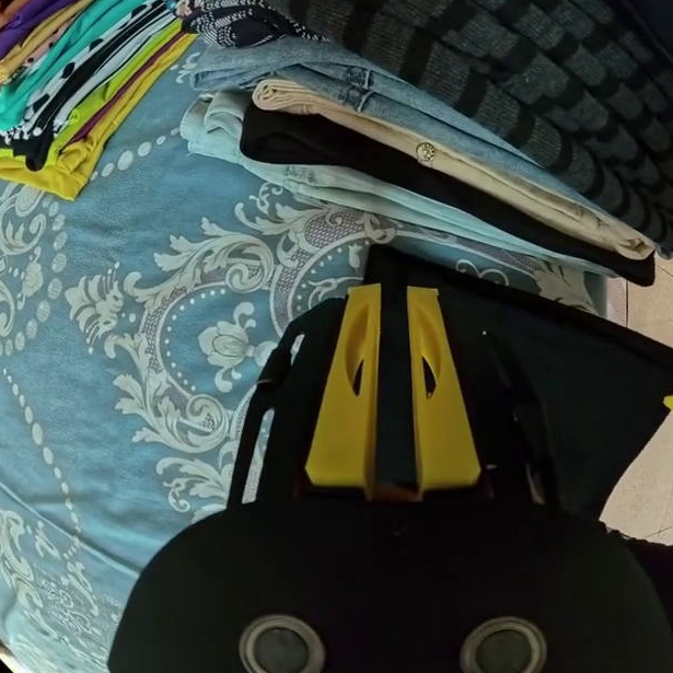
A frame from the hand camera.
Could you estimate how far the surface at [147, 477] is from the camera?
=> 0.259 metres.
At what distance from the camera does the surface at [328, 271] appear?
=> 0.276 metres.
What depth would a depth sensor at the camera report for the surface at [555, 323]?
=> 0.253 metres.
How far is the surface at [604, 195] from where the picture was taken?
=> 0.136 metres.
At what distance from the camera does the surface at [127, 227] appear?
=> 0.278 metres.
